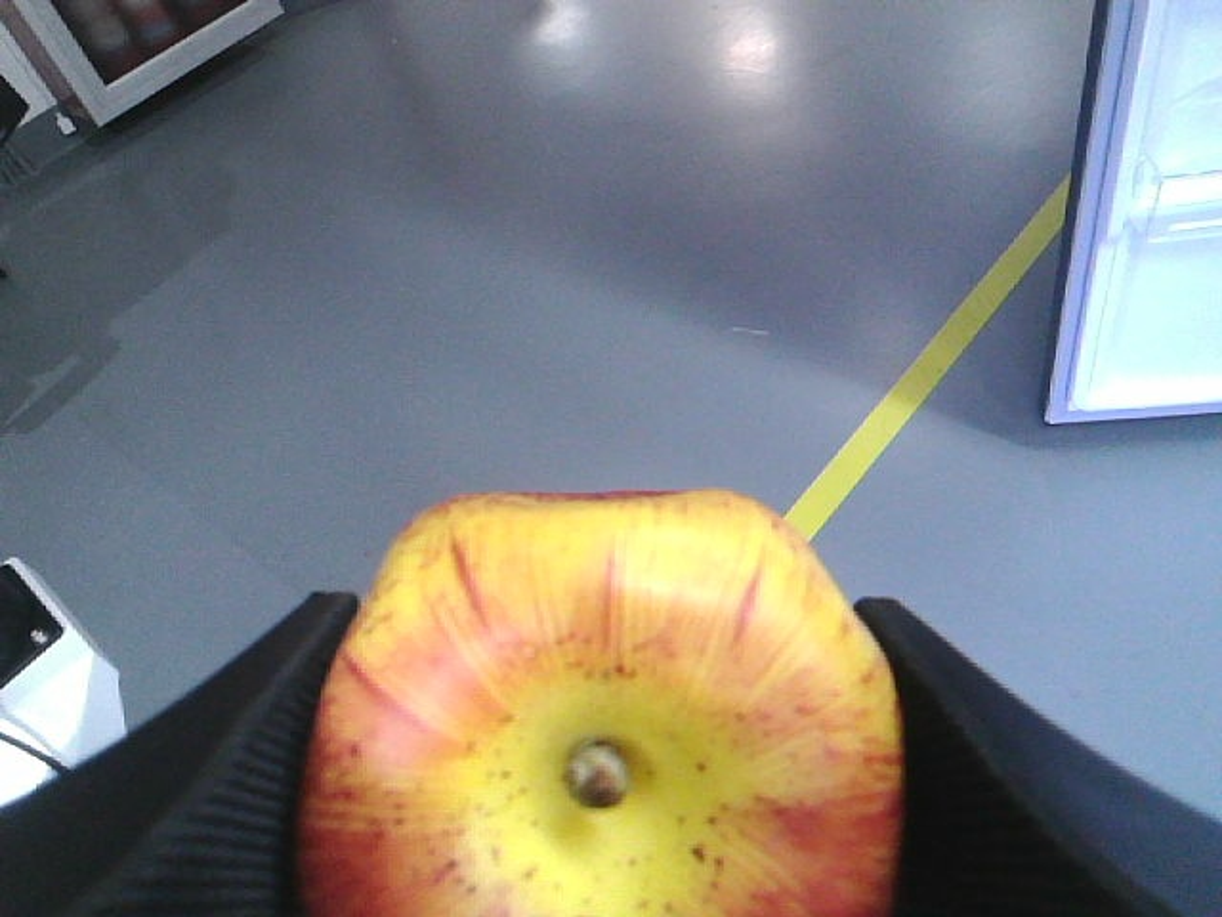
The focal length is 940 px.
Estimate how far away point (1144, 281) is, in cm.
114.6
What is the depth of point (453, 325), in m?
1.937
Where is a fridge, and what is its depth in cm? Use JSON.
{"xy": [1138, 339], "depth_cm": 121.4}
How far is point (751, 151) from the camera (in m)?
2.126
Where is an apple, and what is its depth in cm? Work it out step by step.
Position in the image: (613, 705)
Edges: (321, 703), (896, 703)
Size in pixels = 896 - 321 = 575 px
Physical size ~ 5.8 cm
Depth = focal length * physical size / size in pixels = 940 * 5.8 / 575 = 9.5 cm
